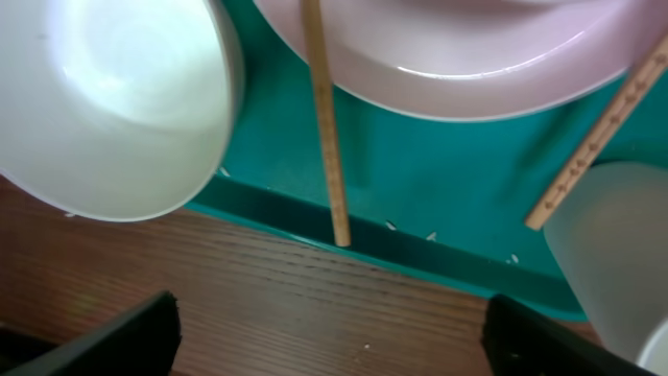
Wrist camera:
Operator: The surface at [574, 85] is how far from the camera?
Robot: 5.1 inches
Operator: Guess how far the surface at [620, 49] is from the lens.
Robot: 4.9 inches
Operator: Not the pixel distance, the real one: how far is the surface at [620, 49] from the surface at [445, 44]?
Robot: 2.5 inches
Operator: Give me the range from the camera to the surface at [445, 44].
Robot: 5.5 inches
Operator: Who is nearer to the camera, the surface at [575, 263] or the surface at [124, 46]?
Robot: the surface at [575, 263]
Operator: Along the viewing direction, how far away is the surface at [435, 200]?
Robot: 6.9 inches
Operator: Give me the range from the camera to the surface at [126, 51].
Robot: 6.4 inches
